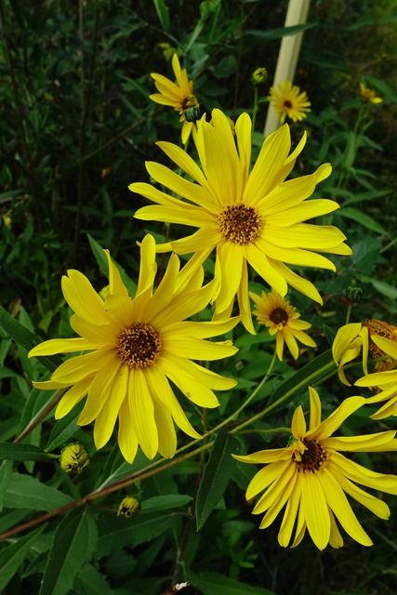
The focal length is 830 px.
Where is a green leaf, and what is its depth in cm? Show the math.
Pixel: (216, 476)
Opposite edges: (197, 530), (229, 435)
Apparent size = sqrt((229 - 197)^2 + (530 - 435)^2) = 100 px
Real size ≈ 3.9 cm
Distance = focal length * real size / apparent size = 830 * 3.9 / 100 = 32.4 cm
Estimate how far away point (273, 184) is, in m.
0.347
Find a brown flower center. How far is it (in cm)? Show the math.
Pixel: (138, 346)
Opposite edges: (121, 360), (157, 331)
Apparent size = sqrt((157 - 121)^2 + (360 - 331)^2) = 46 px
Real size ≈ 1.9 cm
Distance = focal length * real size / apparent size = 830 * 1.9 / 46 = 34.3 cm
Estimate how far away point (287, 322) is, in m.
0.424
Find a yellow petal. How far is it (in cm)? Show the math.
Pixel: (342, 509)
Opposite edges: (323, 469), (363, 545)
Apparent size = sqrt((363 - 323)^2 + (545 - 469)^2) = 86 px
Real size ≈ 3.4 cm
Distance = focal length * real size / apparent size = 830 * 3.4 / 86 = 32.8 cm
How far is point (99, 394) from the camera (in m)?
0.319
